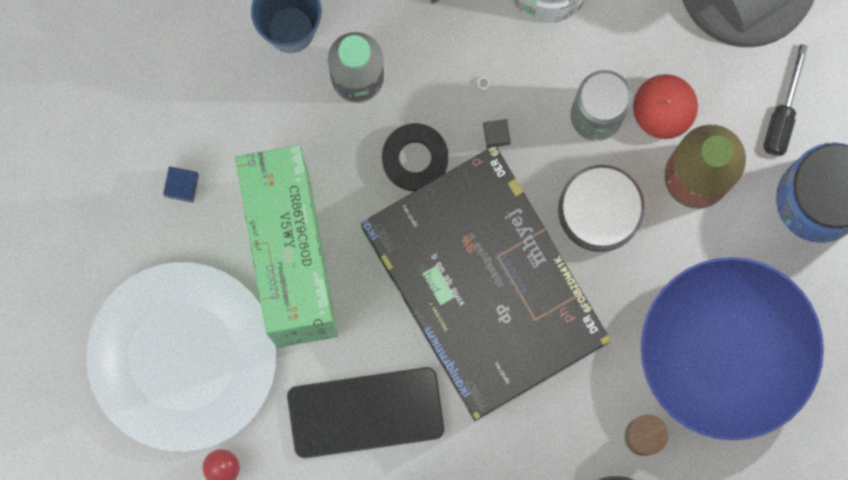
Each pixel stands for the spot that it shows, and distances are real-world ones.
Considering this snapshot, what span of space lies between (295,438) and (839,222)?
1.890ft

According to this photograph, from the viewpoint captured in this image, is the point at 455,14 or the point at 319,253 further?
the point at 455,14

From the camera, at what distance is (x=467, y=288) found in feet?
9.511

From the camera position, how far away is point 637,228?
2940mm

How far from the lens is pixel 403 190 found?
297.6cm

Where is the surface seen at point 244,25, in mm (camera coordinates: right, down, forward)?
(-181, -216, 2991)

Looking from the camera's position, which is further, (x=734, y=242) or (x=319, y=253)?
(x=734, y=242)

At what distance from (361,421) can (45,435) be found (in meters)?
0.315

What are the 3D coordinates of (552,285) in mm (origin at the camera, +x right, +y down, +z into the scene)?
(126, 44, 2899)

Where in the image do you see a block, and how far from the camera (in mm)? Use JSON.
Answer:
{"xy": [181, 184], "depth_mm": 2946}

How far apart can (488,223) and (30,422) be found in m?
0.498

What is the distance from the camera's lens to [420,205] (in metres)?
2.906

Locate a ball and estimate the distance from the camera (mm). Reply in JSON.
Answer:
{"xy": [221, 465], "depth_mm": 2912}

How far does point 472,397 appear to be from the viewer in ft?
9.478

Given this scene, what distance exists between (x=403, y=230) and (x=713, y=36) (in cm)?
37.5

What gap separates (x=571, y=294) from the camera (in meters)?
2.899

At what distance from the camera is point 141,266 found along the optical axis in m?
2.968

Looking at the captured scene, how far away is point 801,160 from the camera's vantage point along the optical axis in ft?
9.424
